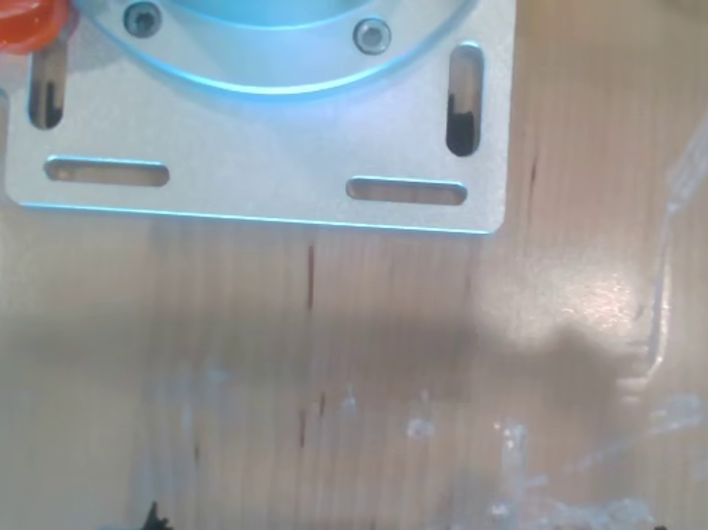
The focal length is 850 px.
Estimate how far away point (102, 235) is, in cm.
21.7
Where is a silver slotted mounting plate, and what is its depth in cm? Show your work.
Location: (255, 147)
Edges: (9, 116), (508, 116)
Size in the image = 508 - 9 = 499 px
Actual size: about 12.4 cm
Distance from the camera = focal length * actual size / size in the image = 850 * 12.4 / 499 = 21.1 cm
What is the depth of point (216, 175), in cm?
21.4
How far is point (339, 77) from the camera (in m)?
0.209
